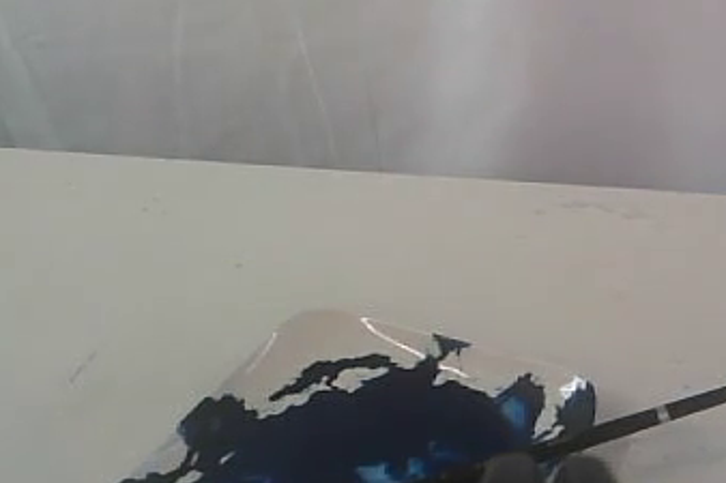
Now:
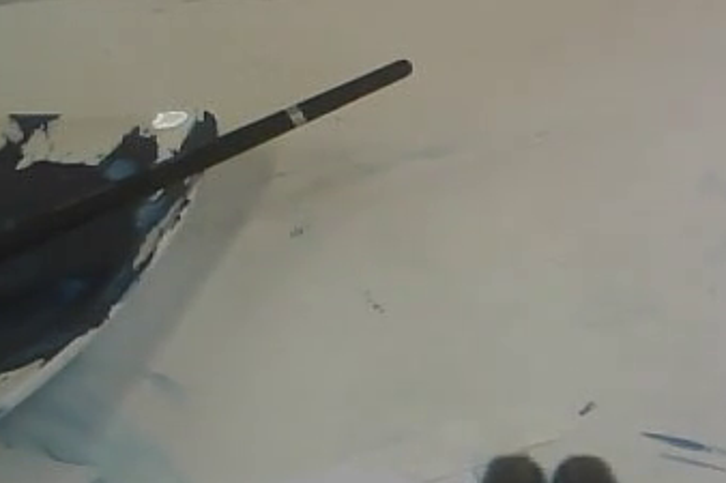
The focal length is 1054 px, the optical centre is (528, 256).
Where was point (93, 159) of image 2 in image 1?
[492, 391]
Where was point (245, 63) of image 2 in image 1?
[610, 296]
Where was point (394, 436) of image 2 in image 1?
out of view
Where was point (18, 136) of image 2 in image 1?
[437, 353]
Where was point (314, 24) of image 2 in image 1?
[670, 260]
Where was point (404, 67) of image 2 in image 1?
out of view
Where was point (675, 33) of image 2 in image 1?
out of view
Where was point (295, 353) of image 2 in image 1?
out of view
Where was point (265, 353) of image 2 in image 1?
out of view
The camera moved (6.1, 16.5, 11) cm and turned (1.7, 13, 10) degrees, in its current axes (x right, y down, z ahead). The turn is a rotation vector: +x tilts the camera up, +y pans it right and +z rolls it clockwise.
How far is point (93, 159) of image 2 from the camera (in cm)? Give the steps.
Same point in image 1: (492, 391)
Lens distortion: small
Without the rotation = (492, 391) rotated by (-1.7, -13, -10) degrees = (275, 453)
Disparity in y = 453 - 159 = 294 px
Pixels from centre = 453 - 256 = 197 px
Depth = (focal length · move down - pixels from centre · move ahead) / disparity = (1054 · 16.5 - 197 · 11) / 294 = (17391 - 2167) / 294 = 15224 / 294 = 51.8 cm
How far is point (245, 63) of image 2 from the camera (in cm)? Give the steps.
Same point in image 1: (610, 296)
Lens distortion: small
Without the rotation = (610, 296) rotated by (-1.7, -13, -10) degrees = (379, 334)
Disparity in y = 334 - 63 = 271 px
Pixels from centre = 334 - 256 = 78 px
Depth = (focal length · move down - pixels from centre · move ahead) / disparity = (1054 · 16.5 - 78 · 11) / 271 = (17391 - 858) / 271 = 16533 / 271 = 61.0 cm
